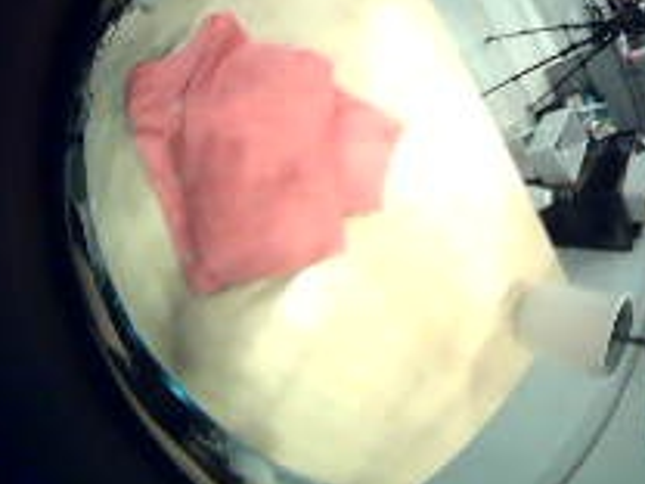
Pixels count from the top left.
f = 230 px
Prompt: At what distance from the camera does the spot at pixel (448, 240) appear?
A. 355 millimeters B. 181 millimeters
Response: A.

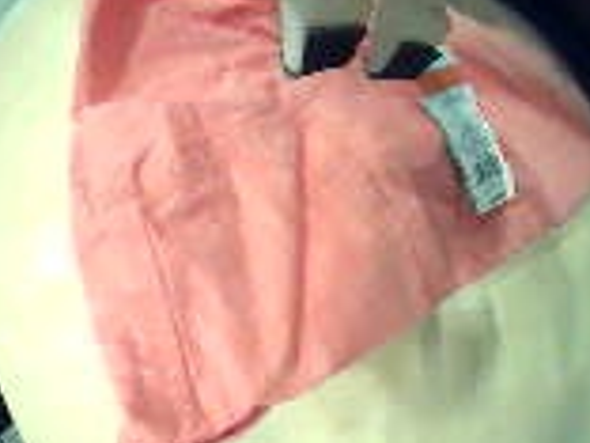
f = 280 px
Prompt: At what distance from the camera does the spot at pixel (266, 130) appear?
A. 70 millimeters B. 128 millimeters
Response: B.

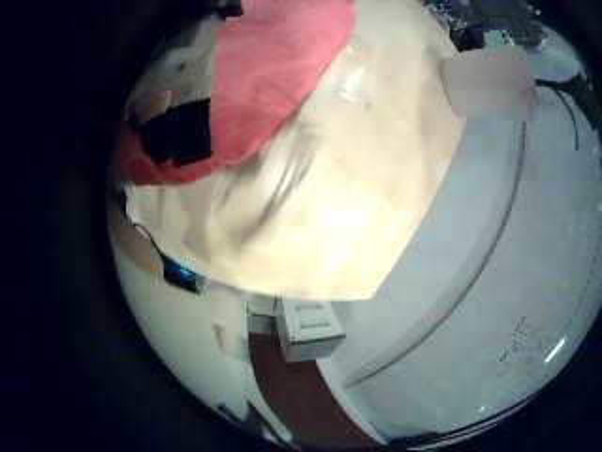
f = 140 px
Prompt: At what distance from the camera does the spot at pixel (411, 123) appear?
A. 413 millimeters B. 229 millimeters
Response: B.

